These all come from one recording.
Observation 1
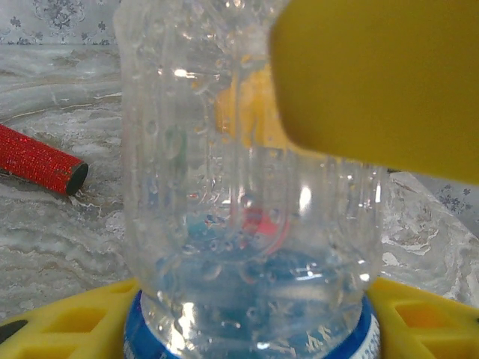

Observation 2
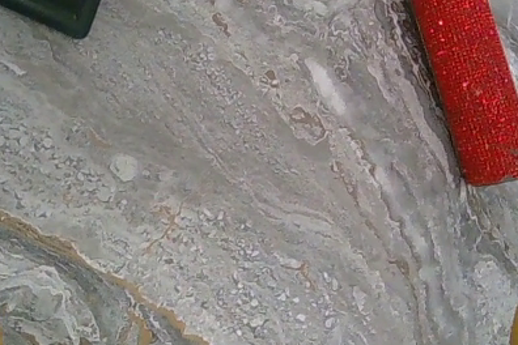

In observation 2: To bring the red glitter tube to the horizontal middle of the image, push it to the left.
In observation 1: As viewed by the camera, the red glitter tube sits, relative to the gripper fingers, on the left.
